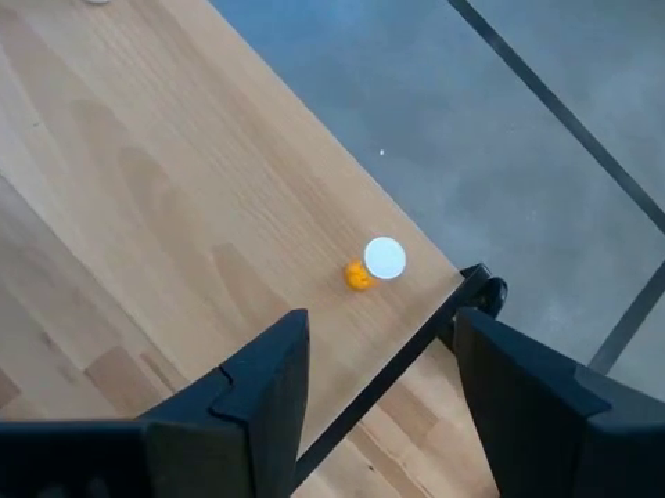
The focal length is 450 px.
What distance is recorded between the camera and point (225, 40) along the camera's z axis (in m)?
0.364

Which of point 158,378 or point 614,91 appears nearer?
point 158,378

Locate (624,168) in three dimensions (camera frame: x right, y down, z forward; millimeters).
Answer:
(1153, -320, 1726)

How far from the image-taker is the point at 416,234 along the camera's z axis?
349mm

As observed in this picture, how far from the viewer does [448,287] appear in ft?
1.127

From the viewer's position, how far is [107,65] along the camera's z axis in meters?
0.336

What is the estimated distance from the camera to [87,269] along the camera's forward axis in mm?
293

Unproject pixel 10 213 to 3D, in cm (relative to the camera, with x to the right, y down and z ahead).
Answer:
(-30.4, -3.3, 43.1)

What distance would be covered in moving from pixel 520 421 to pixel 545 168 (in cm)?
176.8

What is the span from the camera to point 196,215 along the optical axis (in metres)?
0.318

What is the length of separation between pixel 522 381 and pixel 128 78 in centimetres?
35.5

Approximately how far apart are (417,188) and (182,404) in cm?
147.8

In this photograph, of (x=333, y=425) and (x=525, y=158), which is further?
(x=525, y=158)

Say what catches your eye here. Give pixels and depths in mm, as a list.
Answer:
- orange bottle [373, 263]: 269 mm

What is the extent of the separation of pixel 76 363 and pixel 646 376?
1.754 meters

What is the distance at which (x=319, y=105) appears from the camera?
1.485 metres

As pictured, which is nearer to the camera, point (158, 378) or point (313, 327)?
point (313, 327)

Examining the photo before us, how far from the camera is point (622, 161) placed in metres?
1.735
